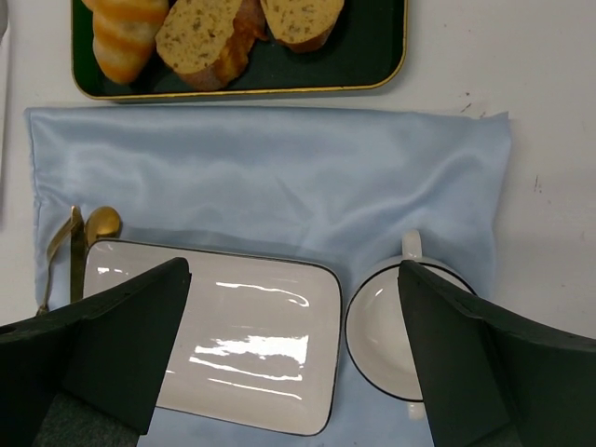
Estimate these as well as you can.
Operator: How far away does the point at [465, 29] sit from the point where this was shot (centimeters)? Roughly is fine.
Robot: 30
